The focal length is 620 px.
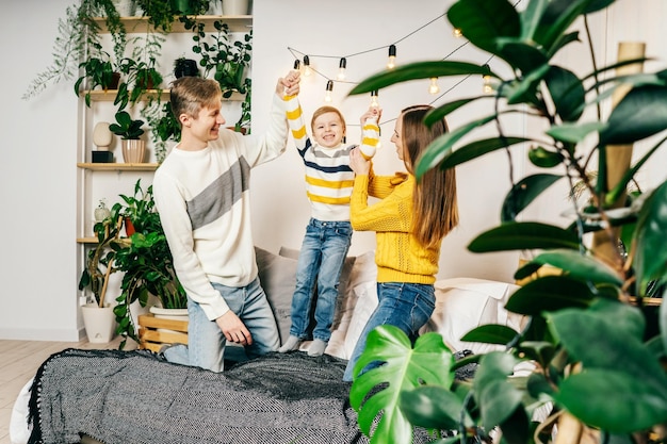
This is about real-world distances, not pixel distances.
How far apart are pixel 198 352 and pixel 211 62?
2964 mm

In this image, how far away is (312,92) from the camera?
3.85 metres

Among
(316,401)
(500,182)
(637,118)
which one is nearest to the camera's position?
(637,118)

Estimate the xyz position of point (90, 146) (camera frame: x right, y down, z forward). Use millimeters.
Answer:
(-1986, -617, 5098)

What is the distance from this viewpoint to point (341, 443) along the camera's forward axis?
1.89m

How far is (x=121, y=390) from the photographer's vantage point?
2.26 m

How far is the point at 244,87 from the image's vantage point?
15.2 ft

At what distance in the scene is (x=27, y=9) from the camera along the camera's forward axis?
4887mm

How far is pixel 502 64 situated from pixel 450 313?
1.88 meters

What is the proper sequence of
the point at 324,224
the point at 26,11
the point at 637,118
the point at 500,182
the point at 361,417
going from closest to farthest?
the point at 637,118, the point at 361,417, the point at 324,224, the point at 500,182, the point at 26,11

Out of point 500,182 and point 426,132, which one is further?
point 500,182

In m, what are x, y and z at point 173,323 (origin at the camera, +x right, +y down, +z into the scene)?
(-0.91, 0.58, 3.56)

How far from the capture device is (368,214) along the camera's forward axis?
95.7 inches

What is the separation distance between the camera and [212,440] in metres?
2.05

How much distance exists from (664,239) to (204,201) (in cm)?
240

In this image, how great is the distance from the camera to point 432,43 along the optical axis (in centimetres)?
378

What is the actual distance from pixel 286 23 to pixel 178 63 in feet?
3.77

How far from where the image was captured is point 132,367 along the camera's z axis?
2.36 m

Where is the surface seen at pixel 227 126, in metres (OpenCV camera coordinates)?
(-0.84, -0.76, 4.96)

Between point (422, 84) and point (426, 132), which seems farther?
point (422, 84)

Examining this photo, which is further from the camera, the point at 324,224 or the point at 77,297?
the point at 77,297

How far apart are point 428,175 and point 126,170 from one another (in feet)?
11.6

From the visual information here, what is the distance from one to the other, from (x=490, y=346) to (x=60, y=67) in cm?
395
